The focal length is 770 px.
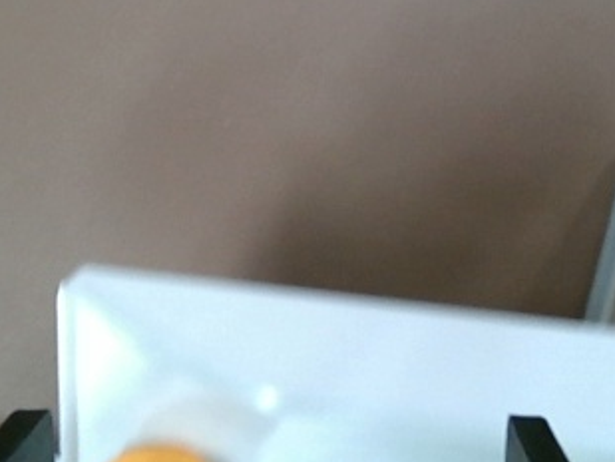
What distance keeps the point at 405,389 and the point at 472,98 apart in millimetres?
249

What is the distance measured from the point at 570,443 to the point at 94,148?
1.135ft

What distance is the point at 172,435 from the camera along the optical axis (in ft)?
0.939

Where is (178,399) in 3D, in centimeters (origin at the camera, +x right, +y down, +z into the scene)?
(-4.5, 5.8, 27.8)

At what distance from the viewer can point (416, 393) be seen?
0.711ft

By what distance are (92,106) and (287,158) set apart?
0.121 meters

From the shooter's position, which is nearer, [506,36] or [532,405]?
[532,405]

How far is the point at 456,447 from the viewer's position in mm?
271

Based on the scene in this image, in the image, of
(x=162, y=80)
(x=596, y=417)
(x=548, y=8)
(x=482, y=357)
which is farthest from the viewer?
(x=162, y=80)

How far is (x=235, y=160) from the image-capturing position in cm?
46.0

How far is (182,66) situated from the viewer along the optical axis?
1.452 feet

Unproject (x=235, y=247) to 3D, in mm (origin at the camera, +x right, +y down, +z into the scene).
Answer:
(-44, 10, 481)

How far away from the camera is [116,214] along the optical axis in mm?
483

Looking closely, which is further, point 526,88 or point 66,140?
point 66,140

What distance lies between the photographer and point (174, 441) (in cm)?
28.7

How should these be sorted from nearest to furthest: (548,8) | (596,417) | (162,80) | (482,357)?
(596,417)
(482,357)
(548,8)
(162,80)

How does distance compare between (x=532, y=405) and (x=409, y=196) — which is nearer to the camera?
(x=532, y=405)

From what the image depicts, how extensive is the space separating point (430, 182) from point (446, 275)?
6.1cm

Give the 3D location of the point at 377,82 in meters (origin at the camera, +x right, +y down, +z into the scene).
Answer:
(0.040, -0.084, 0.431)

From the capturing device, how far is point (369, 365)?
0.226 metres

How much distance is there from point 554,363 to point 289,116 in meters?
0.254

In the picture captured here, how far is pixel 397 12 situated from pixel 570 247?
0.172 m

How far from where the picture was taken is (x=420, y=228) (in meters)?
0.460
